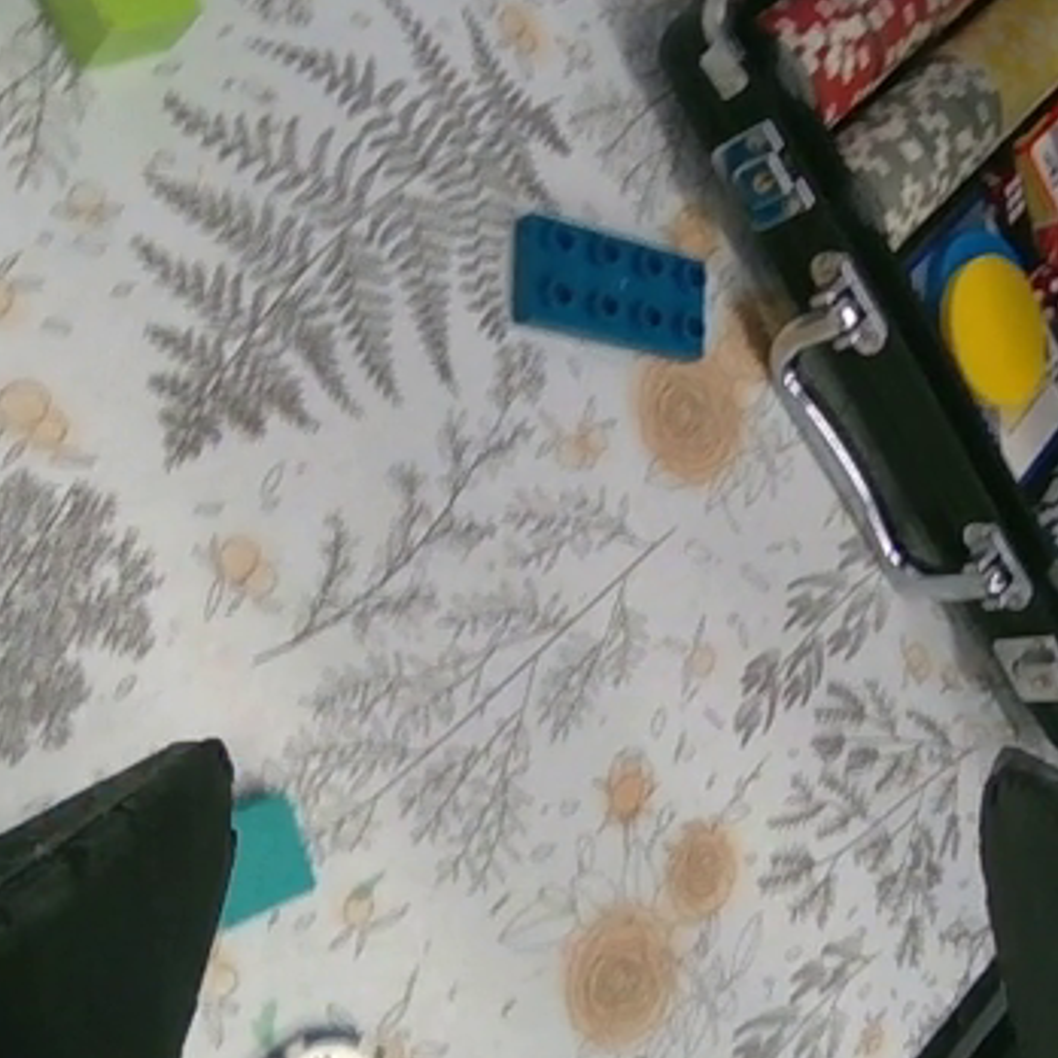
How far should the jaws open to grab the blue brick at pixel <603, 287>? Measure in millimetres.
30mm
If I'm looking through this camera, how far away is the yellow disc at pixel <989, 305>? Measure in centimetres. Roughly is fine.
43cm
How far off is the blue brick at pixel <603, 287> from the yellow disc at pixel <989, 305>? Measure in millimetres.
139mm
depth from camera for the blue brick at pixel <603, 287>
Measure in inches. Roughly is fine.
15in
